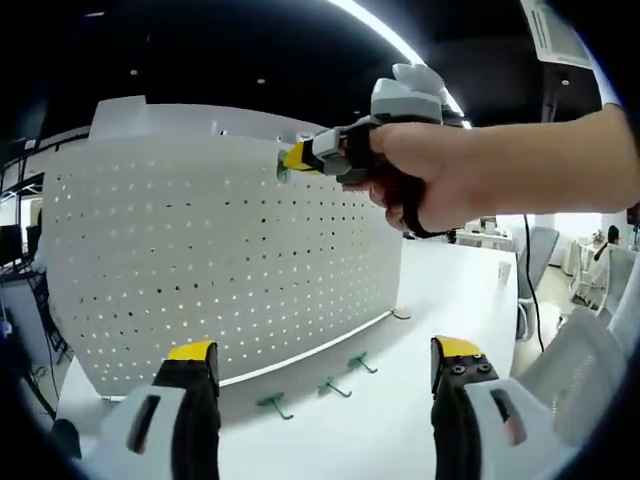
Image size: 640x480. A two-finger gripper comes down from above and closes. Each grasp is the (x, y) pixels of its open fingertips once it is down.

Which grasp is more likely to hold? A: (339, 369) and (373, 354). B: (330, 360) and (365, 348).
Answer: A

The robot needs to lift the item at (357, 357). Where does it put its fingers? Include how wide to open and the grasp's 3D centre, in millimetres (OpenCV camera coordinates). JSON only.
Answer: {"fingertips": [[346, 356], [368, 366]], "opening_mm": 48, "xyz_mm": [63, 213, 341]}

